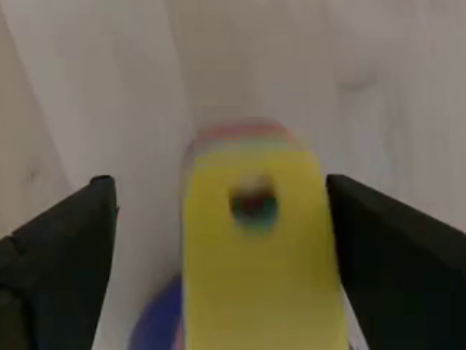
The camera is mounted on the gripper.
How much must you move, and which ways, to put your fingers on the yellow top handle at pixel column 258, row 271, in inches? Round it. Use a full sentence.
Answer:
The TCP reaches the yellow top handle at pixel column 258, row 271 after a tool-frame translation of 0 inches right, 0 inches down and 1 inch back.
